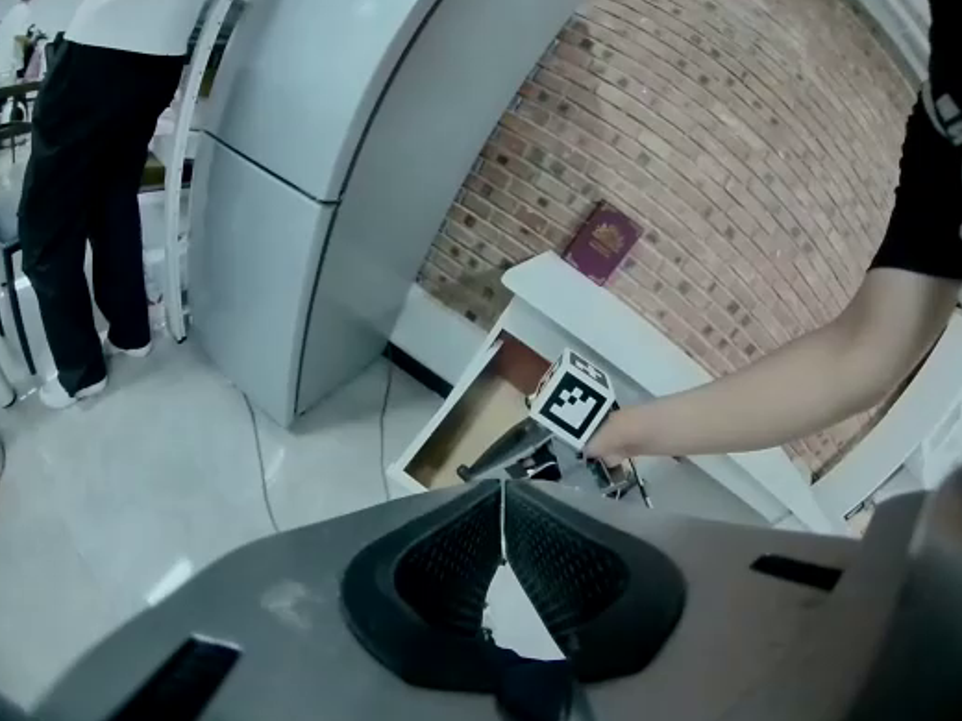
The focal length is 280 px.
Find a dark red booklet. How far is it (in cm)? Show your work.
Position in the image: (598, 241)
Edge pixels: (579, 225), (624, 259)
Apparent span = √((624 - 579)² + (259 - 225)²) = 56 px
True span ≈ 17.2 cm
Distance from the camera = focal length × true span / apparent span = 280 × 17.2 / 56 = 86.0 cm
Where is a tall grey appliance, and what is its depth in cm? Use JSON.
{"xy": [326, 150], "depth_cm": 34.5}
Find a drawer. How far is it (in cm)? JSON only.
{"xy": [452, 426], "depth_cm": 48.7}
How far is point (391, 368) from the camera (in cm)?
115.2
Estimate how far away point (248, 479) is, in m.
0.555
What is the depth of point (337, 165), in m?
0.360
